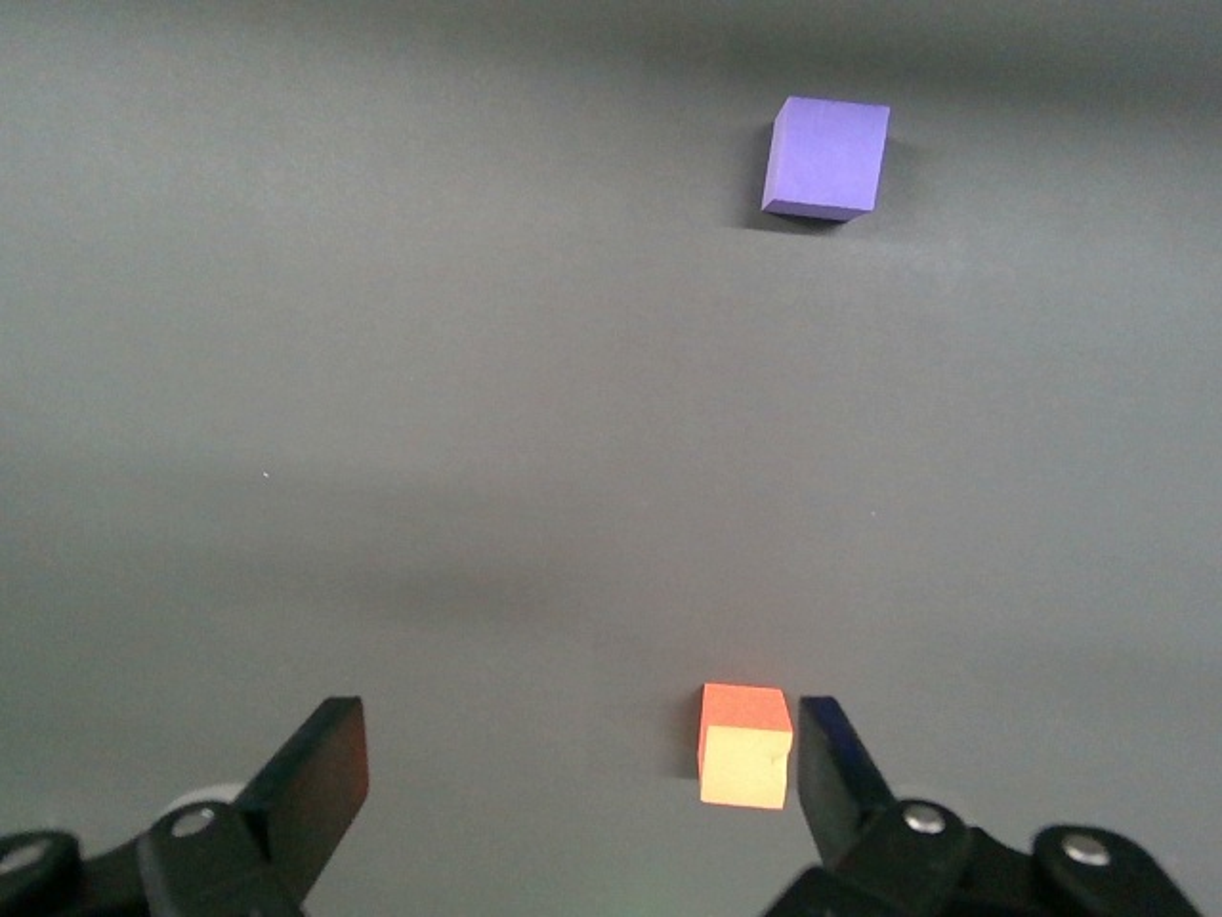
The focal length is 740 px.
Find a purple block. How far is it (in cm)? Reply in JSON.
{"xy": [825, 161], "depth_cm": 44.9}
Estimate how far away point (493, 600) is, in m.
0.583
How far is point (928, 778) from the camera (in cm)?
58.8
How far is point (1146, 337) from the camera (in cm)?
51.1
